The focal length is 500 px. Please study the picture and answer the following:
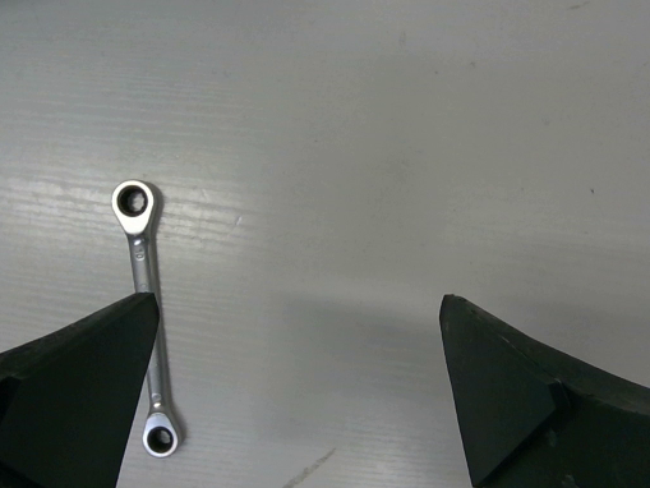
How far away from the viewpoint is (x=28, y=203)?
253mm

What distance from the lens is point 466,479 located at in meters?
0.246

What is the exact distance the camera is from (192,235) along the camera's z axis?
25.0 cm

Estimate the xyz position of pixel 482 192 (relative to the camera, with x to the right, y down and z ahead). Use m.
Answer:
(0.077, -0.025, 0.246)

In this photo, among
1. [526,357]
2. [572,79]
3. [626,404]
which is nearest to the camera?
[626,404]

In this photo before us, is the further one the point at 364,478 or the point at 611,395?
the point at 364,478

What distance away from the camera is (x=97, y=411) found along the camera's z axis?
110 millimetres

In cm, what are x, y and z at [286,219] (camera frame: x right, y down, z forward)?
(-1.9, -1.2, 24.9)

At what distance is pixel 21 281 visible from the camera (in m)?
0.253

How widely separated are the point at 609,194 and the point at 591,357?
79 mm

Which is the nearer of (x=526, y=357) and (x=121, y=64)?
(x=526, y=357)

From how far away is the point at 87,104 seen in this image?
0.252 meters

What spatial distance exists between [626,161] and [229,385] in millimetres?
223

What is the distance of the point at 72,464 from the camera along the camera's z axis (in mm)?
99

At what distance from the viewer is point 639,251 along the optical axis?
243 millimetres

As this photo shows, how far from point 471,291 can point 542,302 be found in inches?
1.35

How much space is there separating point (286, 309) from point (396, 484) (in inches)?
4.00

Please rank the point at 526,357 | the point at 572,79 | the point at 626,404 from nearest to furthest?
the point at 626,404
the point at 526,357
the point at 572,79

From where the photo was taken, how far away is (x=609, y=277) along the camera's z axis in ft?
0.800

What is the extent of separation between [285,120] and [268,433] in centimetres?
15.6

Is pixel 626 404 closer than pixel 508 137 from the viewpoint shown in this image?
Yes

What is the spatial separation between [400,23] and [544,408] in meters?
0.214

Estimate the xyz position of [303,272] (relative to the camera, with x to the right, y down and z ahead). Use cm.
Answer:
(-1.1, 1.4, 24.8)
